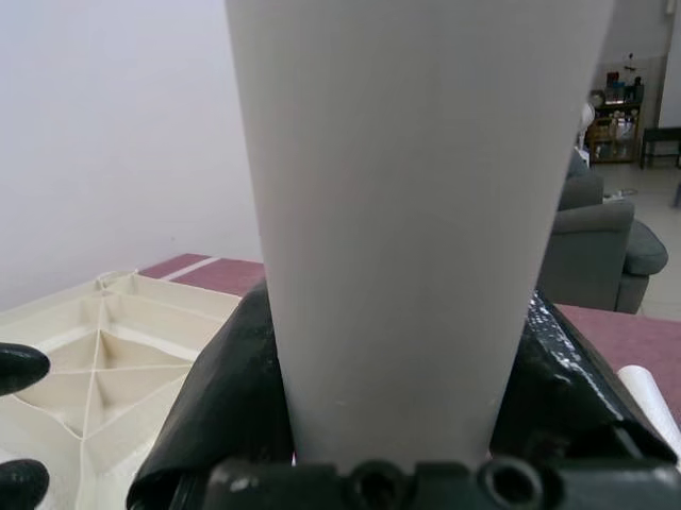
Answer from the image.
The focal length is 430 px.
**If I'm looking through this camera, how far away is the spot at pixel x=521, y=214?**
60mm.

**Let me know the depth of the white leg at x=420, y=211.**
57mm.

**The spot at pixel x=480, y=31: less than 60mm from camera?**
Yep.

